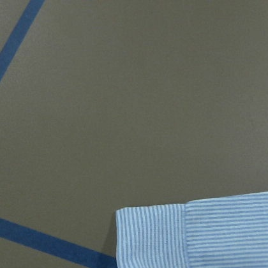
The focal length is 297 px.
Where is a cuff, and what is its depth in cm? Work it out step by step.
Position in the image: (152, 249)
Edges: (117, 261), (183, 254)
Span in the image = √((183 − 117)² + (261 − 254)²) = 66 px
Real span ≈ 3.9 cm
Distance = focal length × real span ÷ span in the image = 297 × 3.9 ÷ 66 = 17.6 cm
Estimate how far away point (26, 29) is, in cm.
22.0
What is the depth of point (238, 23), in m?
0.240
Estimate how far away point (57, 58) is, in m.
0.214
